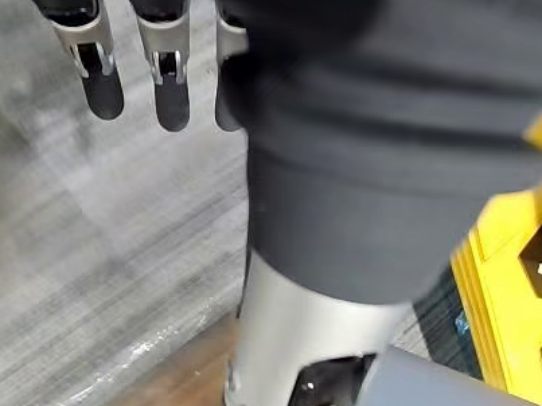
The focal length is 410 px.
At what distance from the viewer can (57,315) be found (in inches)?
20.91

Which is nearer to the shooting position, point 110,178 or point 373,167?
point 373,167

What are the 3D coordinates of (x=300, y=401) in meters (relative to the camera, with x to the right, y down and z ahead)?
(0.008, 0.055, 0.113)

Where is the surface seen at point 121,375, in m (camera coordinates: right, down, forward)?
(-0.219, 0.254, 0.565)

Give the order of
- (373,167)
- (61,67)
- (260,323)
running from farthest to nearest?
(61,67) → (260,323) → (373,167)

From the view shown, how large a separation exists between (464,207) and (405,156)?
0.018 meters

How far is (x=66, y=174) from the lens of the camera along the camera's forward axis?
52.3 centimetres

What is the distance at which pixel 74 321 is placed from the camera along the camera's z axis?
541 mm

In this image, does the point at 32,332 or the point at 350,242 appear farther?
the point at 32,332

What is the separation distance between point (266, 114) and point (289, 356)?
63 millimetres

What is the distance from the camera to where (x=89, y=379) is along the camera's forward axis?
547 mm

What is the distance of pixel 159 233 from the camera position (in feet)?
1.939

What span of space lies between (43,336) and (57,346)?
0.075 feet

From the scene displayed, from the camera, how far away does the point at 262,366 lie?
11.1cm

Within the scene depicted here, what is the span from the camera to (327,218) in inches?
3.18

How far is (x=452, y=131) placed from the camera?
0.223ft

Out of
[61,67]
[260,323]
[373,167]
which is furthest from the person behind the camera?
[61,67]

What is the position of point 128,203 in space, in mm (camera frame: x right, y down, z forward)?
(-206, 1, 568)

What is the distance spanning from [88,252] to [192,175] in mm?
189

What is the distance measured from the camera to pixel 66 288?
1.754 ft

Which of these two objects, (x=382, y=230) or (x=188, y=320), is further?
(x=188, y=320)

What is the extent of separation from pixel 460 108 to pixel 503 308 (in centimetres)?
79.1
